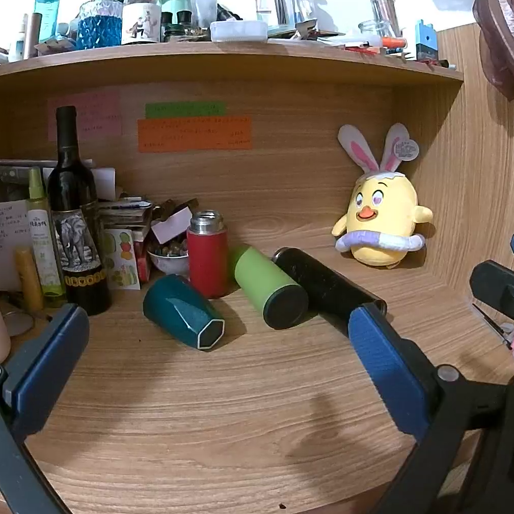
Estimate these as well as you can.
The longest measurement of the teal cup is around 10.9 centimetres.
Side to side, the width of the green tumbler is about 6.1 centimetres.
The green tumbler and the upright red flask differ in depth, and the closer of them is the green tumbler.
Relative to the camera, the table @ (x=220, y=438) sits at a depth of 22.9 centimetres.
